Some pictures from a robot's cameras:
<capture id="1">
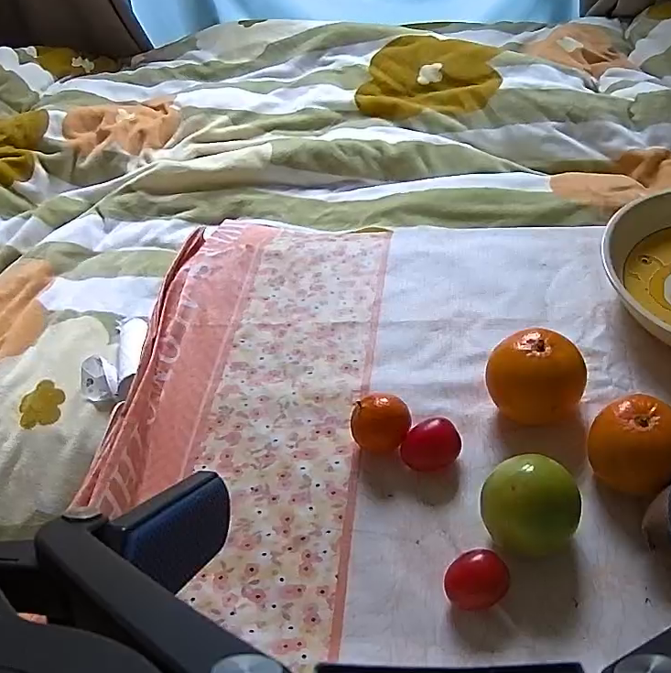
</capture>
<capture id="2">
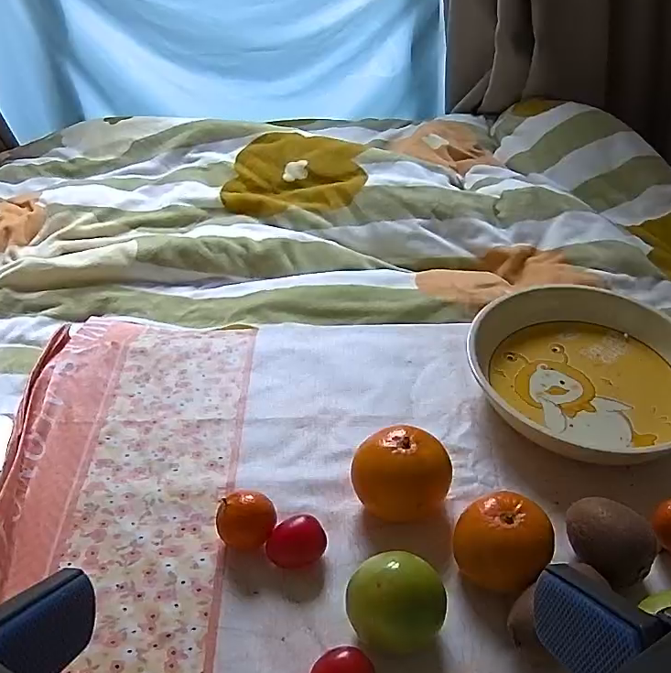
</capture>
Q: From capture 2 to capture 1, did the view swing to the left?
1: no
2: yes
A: 2
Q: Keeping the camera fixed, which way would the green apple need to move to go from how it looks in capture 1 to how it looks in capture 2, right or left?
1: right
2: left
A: 2
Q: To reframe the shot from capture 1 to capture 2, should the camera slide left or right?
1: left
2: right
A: 2
